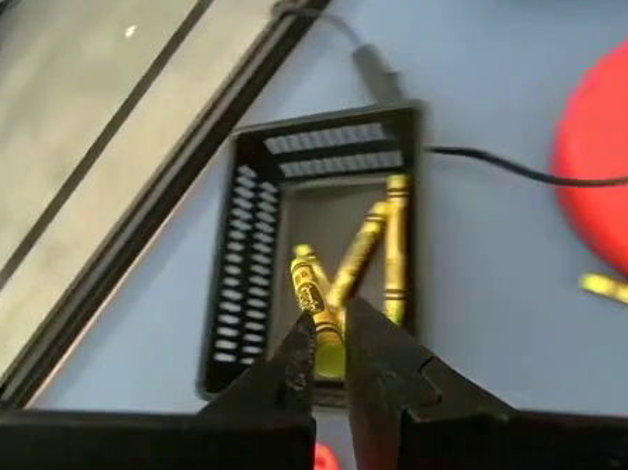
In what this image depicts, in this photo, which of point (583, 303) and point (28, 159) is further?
point (28, 159)

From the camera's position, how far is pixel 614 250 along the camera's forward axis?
219 mm

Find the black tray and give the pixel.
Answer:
(297,253)

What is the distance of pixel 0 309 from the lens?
4.904ft

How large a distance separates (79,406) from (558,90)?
36.5cm

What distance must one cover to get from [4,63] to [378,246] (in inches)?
96.58

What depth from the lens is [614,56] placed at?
0.239 metres

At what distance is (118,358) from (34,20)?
2397mm

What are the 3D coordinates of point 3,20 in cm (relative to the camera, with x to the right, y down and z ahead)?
(-157.9, -109.8, 215.9)

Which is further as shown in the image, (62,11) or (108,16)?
(62,11)

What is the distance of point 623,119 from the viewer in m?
0.228

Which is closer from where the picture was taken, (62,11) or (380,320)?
(380,320)

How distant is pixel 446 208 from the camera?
0.877 ft

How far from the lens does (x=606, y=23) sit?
0.274 meters

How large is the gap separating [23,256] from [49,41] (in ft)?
3.437

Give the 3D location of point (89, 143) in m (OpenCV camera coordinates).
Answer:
(-0.840, -0.342, 1.621)

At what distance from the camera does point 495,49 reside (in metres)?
0.290

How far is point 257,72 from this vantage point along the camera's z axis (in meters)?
0.332
